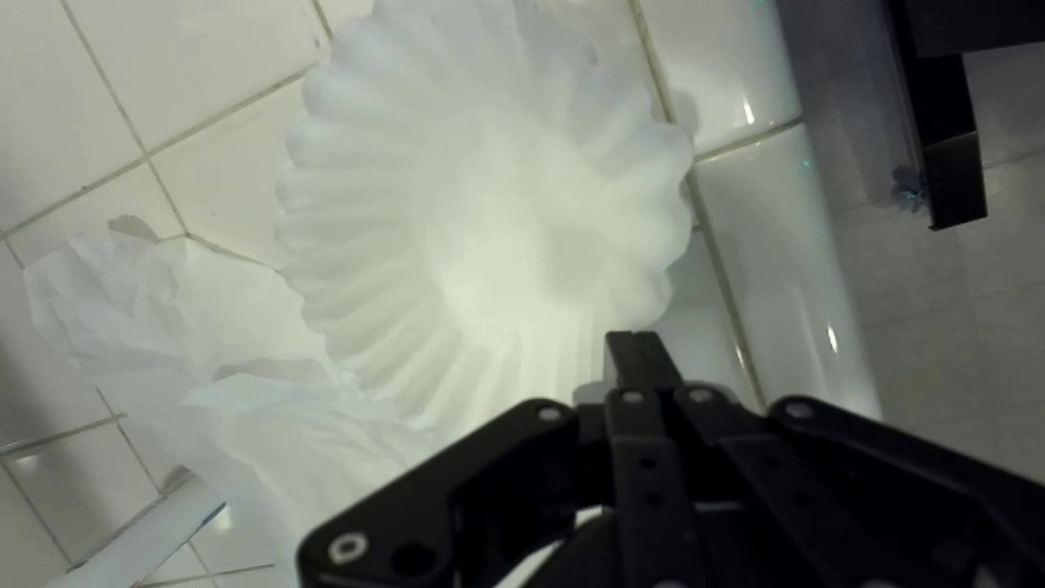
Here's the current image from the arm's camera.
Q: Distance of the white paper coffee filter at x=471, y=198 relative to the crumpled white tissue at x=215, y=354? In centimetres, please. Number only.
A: 16.7
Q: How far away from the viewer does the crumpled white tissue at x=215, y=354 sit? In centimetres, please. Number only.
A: 29.0
